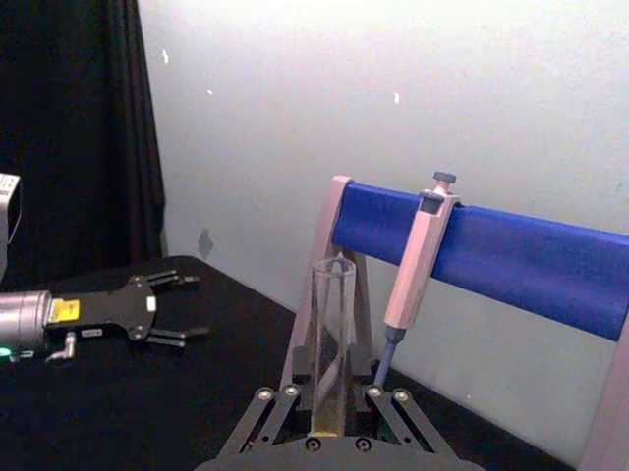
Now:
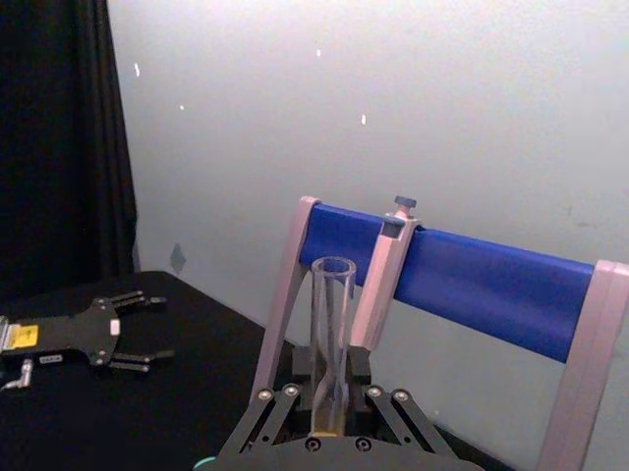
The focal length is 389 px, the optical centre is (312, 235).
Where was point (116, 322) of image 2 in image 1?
[152, 299]
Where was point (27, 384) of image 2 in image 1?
[71, 355]
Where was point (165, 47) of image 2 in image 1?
[193, 32]
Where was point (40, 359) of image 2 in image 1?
[82, 332]
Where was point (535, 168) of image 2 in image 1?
[580, 143]
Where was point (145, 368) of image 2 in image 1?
[181, 344]
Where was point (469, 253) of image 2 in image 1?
[511, 230]
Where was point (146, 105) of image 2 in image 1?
[175, 91]
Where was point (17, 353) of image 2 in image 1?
[61, 326]
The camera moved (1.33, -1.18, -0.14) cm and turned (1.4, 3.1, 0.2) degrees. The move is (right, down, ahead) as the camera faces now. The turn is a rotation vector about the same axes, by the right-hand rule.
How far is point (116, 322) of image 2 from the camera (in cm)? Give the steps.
Match in image 1: (152, 299)
Lens distortion: small
Without the rotation = (152, 299) rotated by (-1.4, -3.1, -0.2) degrees = (126, 311)
Shift in y = 311 - 322 = -11 px
Pixels from centre = 311 - 235 = 76 px
Depth = (focal length * move down - pixels from centre * move ahead) / shift = (389 * (-1.18) - 76 * (-0.14)) / (-11) = (-459.02 - (-10.64)) / (-11) = -448.38 / (-11) = 40.8 cm
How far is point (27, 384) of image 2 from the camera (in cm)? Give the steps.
Match in image 1: (71, 355)
Lens distortion: small
Without the rotation = (71, 355) rotated by (-1.4, -3.1, -0.2) degrees = (39, 371)
Shift in y = 371 - 384 = -13 px
Pixels from centre = 371 - 235 = 136 px
Depth = (focal length * move down - pixels from centre * move ahead) / shift = (389 * (-1.18) - 136 * (-0.14)) / (-13) = (-459.02 - (-19.04)) / (-13) = -439.98 / (-13) = 33.8 cm
